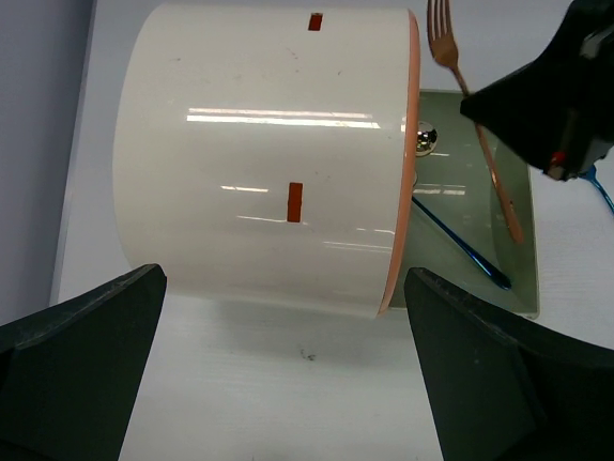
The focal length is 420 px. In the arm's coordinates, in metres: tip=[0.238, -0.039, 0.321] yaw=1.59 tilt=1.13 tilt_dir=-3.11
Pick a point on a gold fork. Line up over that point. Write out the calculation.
Gold fork: pixel (440, 33)
Where the gripper would land: (295, 298)
Gap right in the picture: about 0.102 m
Gap up in the picture: about 0.185 m
Picture right, in the arm's axes = (cos(yaw), sin(yaw)) = (cos(1.59), sin(1.59)) = (-0.019, 1.000)
Picture up, in the arm's axes = (-sin(yaw), cos(yaw)) = (-1.000, -0.019)
Move = gap right * picture right + gap up * picture up = 0.102 * (-0.019, 1.000) + 0.185 * (-1.000, -0.019) = (-0.187, 0.098) m
Target = tip + move = (0.238, -0.039) + (-0.187, 0.098) = (0.051, 0.059) m
Distance to move = sqrt((-0.187)^2 + 0.098^2) = 0.211 m
Lined up before the move (within 0.02 m)? 0.211 >= 0.02, so no
